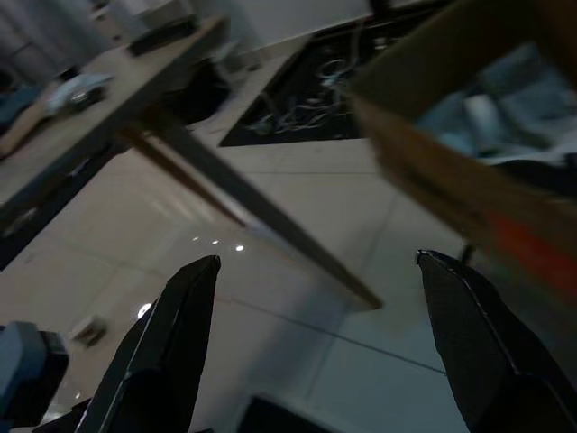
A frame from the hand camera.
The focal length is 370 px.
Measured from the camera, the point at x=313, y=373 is 37.7 in away.
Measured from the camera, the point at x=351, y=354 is 37.3 in away.
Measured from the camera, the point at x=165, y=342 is 2.8 in away.
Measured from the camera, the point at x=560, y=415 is 2.4 in away.
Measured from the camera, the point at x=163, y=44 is 20.8 in away.
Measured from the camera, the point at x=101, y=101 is 18.9 in away.
